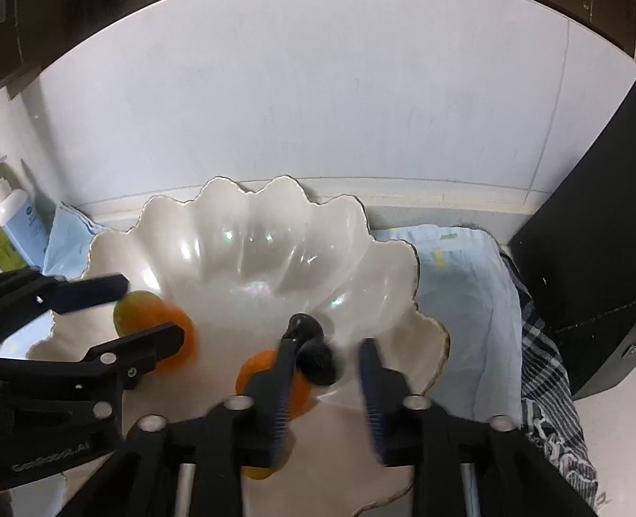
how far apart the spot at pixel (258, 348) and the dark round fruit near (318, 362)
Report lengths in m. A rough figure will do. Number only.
0.10
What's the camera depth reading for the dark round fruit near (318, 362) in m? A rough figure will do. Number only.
0.11
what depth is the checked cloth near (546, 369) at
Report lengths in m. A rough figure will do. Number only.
0.16
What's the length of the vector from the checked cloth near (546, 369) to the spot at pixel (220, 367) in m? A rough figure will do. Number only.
0.24
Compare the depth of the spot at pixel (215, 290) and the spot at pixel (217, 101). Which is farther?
spot at pixel (215, 290)
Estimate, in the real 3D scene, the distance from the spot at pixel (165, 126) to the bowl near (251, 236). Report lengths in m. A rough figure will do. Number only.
0.13
